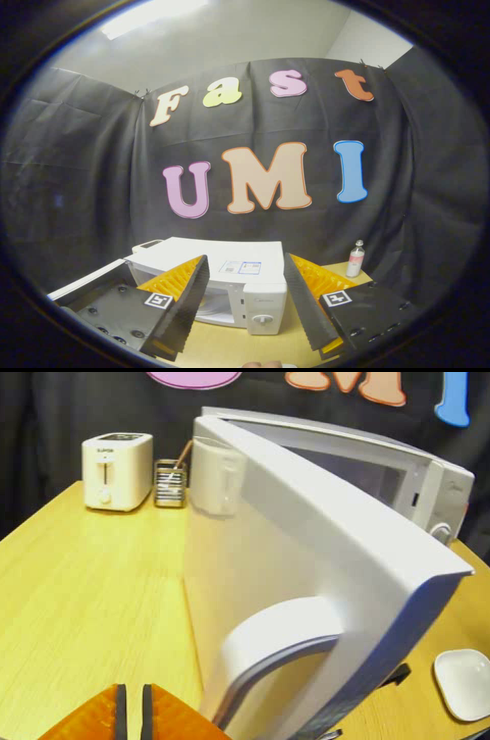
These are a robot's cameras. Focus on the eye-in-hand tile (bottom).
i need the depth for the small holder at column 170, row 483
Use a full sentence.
Seen from the camera, the small holder at column 170, row 483 lies at a depth of 625 mm.
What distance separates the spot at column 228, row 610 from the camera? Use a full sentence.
Looking through the camera, the spot at column 228, row 610 is about 221 mm away.
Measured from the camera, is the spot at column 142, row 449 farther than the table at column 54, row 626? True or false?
true
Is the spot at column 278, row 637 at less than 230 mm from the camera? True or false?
true
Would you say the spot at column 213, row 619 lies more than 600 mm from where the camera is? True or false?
false
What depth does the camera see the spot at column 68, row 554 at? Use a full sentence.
Along the camera's viewing axis, the spot at column 68, row 554 is 424 mm out.
